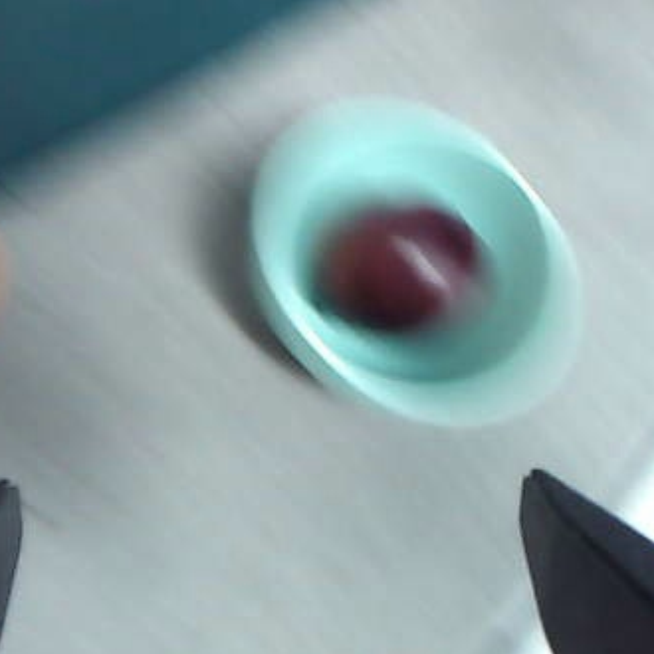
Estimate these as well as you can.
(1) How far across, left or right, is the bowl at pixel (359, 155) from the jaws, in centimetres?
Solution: 3.3 centimetres to the right
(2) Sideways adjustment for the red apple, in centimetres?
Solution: 4.4 centimetres to the right
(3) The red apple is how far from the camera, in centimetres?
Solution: 32.5 centimetres
